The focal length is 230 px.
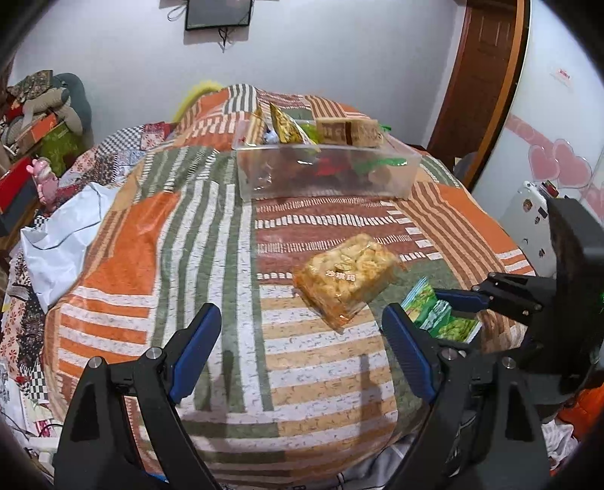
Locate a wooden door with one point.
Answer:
(479, 75)

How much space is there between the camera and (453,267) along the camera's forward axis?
8.33 inches

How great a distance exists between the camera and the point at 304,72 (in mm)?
1299

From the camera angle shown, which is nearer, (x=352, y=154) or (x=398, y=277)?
(x=398, y=277)

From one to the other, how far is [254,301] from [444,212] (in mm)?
307

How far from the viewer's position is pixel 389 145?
0.309 meters

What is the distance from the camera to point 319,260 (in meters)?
0.176

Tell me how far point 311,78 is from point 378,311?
67.24 inches

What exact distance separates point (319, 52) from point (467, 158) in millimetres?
1371

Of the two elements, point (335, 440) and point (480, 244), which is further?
point (480, 244)

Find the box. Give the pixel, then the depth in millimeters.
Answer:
[264, 177], 269 millimeters

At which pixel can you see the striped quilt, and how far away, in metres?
(151, 234), 0.218 metres

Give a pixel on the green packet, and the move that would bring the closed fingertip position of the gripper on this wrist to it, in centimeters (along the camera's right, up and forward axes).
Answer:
(438, 313), offset (9.9, -1.6, 1.3)

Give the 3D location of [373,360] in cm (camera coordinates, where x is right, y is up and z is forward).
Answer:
(4.9, -8.2, 14.2)

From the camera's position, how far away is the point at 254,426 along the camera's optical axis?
0.109 meters

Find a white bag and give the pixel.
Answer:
[60, 241]

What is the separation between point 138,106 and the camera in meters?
1.031

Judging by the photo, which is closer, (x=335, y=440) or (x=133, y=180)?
(x=335, y=440)

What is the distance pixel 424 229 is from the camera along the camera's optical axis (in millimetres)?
265

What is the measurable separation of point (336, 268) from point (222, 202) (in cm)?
18.9

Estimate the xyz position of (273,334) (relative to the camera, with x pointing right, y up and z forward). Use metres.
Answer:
(-0.021, -0.065, 0.154)

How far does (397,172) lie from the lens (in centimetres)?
29.6

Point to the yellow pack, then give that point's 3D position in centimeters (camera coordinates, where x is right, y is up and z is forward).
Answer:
[345, 277], at (3.0, -2.4, 16.0)
